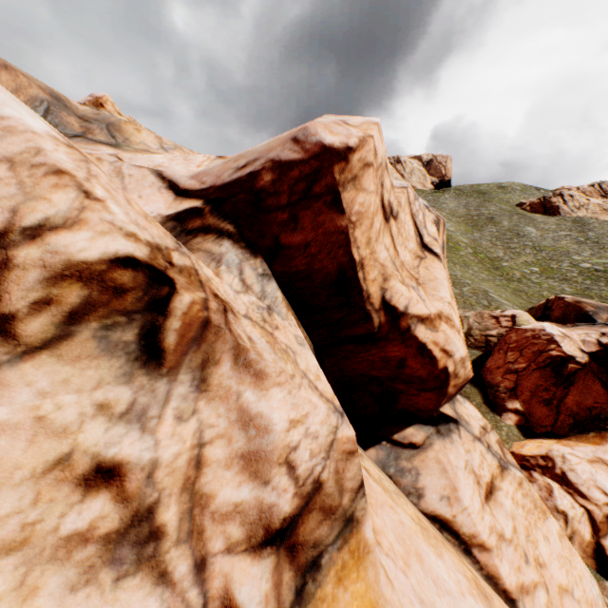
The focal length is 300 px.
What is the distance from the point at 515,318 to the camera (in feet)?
77.1

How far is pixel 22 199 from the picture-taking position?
3553mm

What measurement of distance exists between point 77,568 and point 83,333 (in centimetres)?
243

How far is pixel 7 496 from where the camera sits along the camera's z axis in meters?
2.97

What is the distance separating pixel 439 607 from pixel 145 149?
1712cm

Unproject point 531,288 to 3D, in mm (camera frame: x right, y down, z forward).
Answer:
(26757, -1843, 35750)

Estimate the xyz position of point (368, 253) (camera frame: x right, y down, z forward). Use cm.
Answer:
(153, -122, 727)

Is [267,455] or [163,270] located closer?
[163,270]

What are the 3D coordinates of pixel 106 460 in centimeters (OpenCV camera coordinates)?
(-226, 179, 348)

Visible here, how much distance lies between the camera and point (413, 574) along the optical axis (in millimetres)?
5031

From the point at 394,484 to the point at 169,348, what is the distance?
774cm

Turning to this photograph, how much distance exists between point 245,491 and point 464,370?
7.41 metres

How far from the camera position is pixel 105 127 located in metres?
13.0

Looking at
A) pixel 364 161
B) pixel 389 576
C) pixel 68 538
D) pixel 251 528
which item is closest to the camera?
pixel 68 538

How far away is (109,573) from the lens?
3.27 m

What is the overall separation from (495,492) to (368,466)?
502 centimetres

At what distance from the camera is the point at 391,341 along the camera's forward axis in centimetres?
773

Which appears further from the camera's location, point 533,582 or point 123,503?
point 533,582

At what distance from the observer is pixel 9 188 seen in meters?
3.56

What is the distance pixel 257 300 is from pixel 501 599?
9.24 meters

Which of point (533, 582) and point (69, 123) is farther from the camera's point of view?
point (69, 123)

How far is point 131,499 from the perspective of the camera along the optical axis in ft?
11.5

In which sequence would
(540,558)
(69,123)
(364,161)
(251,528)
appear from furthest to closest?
(69,123) > (540,558) > (364,161) > (251,528)
